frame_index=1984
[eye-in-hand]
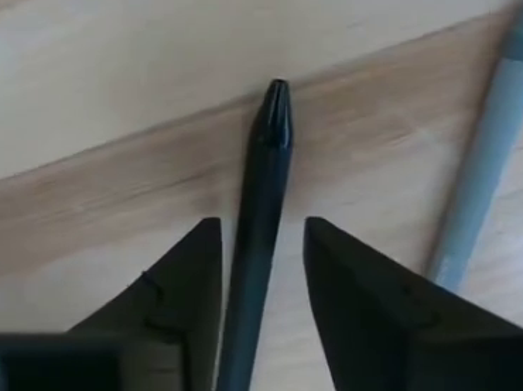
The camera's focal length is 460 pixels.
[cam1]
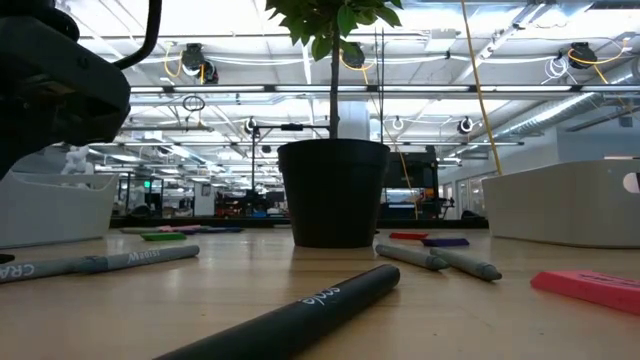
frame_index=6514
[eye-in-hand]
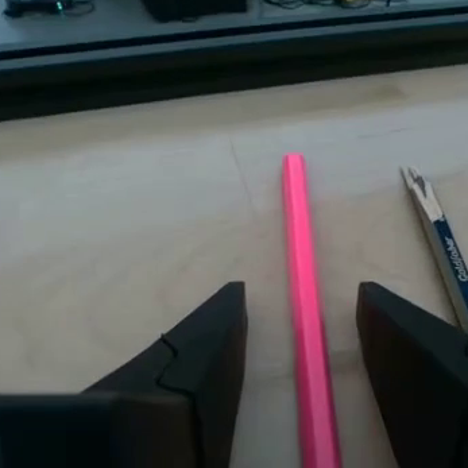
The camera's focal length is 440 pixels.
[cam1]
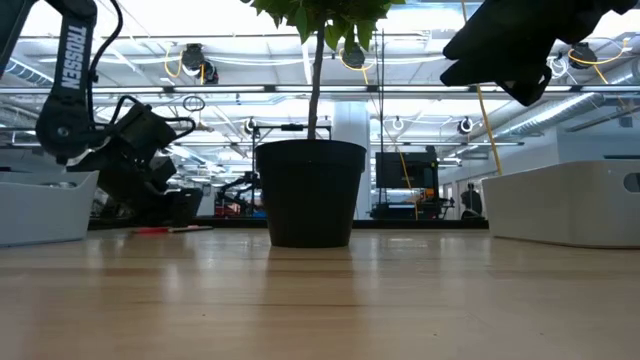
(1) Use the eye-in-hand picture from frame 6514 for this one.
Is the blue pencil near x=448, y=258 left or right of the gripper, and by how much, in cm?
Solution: The TCP must translate sideways to align with the blue pencil near x=448, y=258, by 4.1 cm right.
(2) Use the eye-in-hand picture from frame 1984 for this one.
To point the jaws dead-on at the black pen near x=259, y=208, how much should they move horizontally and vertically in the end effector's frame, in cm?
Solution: Lining the jaws up with the black pen near x=259, y=208 requires a translation of 0.1 cm left and 0.7 cm up.
